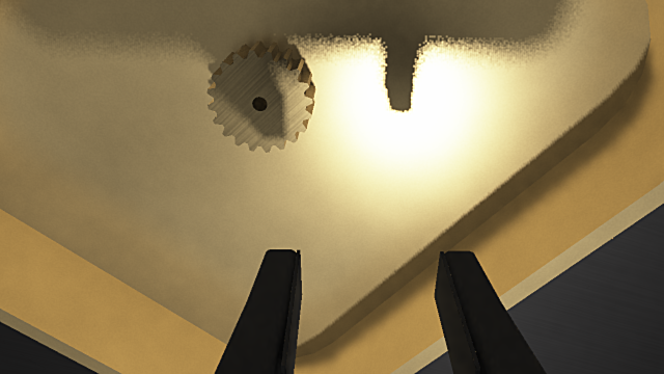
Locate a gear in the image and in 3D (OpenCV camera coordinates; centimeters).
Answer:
(269, 83), at (-2.4, -4.0, 18.3)

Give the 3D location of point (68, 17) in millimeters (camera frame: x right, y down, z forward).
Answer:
(-106, -68, 190)

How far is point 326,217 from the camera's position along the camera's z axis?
0.757 feet

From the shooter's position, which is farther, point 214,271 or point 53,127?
point 214,271

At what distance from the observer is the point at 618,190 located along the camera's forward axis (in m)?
0.17

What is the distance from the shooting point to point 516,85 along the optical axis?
0.20 metres

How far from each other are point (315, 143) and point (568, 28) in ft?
0.36

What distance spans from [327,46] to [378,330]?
14.3 cm

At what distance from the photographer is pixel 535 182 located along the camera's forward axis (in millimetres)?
216

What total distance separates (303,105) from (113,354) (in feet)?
0.50

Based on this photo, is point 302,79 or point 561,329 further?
point 561,329

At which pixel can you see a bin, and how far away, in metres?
(359, 192), 0.223 metres

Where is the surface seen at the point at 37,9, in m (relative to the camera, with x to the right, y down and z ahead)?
(-0.118, -0.071, 0.189)

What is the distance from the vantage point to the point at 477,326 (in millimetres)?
109

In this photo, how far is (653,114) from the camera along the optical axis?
7.06 inches

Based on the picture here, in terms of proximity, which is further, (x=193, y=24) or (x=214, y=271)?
(x=214, y=271)

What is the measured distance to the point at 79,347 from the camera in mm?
217

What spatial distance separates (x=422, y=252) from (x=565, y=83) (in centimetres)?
10.1

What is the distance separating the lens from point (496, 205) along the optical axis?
0.22m
